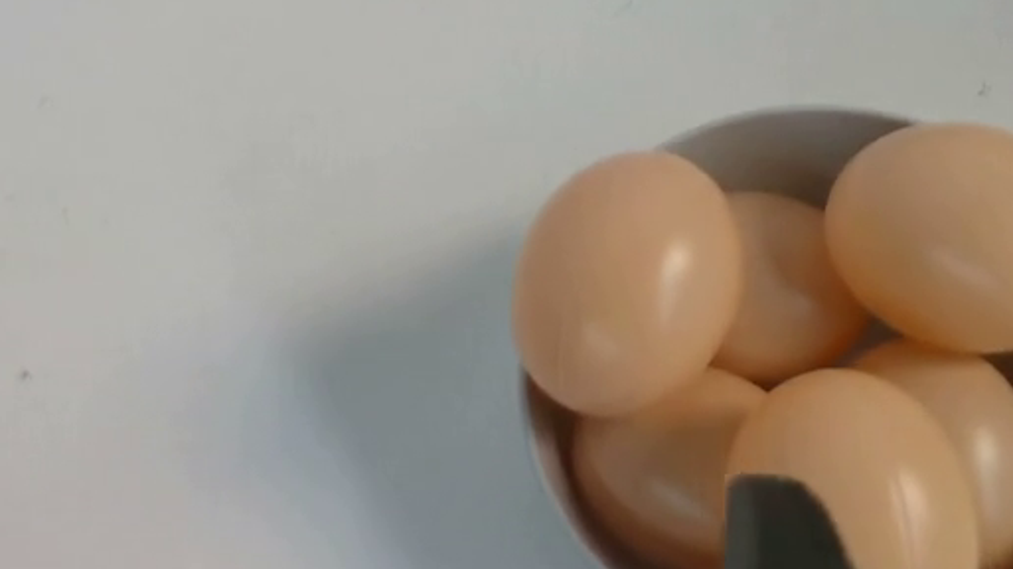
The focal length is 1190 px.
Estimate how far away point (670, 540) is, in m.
0.227
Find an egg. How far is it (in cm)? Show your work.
Position in the image: (966, 236)
Edge pixels: (968, 125), (968, 350)
Apparent span = 350 - 125 = 225 px
Real span ≈ 4.3 cm
Distance from the camera = focal length · real span / apparent span = 1190 · 4.3 / 225 = 22.7 cm
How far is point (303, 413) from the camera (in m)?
0.282
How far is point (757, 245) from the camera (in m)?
0.249
